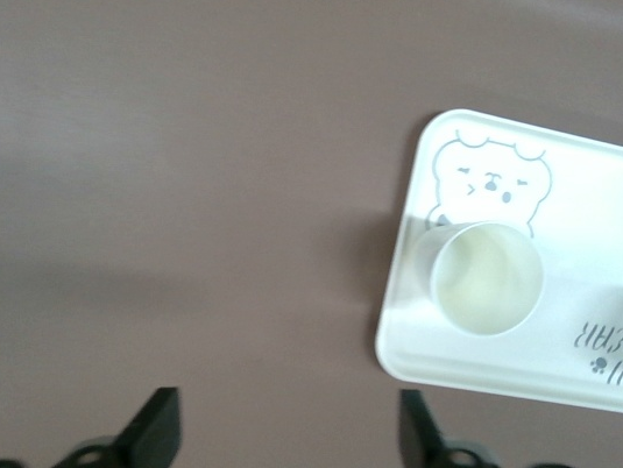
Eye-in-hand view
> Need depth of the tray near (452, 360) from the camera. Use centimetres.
Its depth is about 37.3 cm.
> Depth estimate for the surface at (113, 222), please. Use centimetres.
Estimated at 34.6 cm.
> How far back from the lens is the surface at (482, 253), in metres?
0.364 m.
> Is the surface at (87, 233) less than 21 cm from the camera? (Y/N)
N
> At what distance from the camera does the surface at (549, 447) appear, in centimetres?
Approximately 39.5 cm.
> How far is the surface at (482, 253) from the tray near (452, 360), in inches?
About 3.7 in, straight-line.
